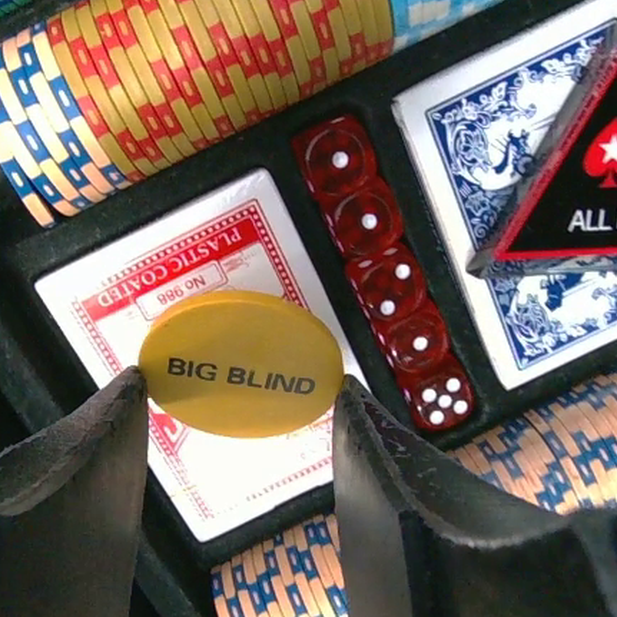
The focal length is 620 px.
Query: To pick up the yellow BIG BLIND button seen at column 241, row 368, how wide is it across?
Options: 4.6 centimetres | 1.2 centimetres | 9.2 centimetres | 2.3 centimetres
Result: 4.6 centimetres
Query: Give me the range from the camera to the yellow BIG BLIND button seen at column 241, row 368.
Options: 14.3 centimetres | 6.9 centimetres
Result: 14.3 centimetres
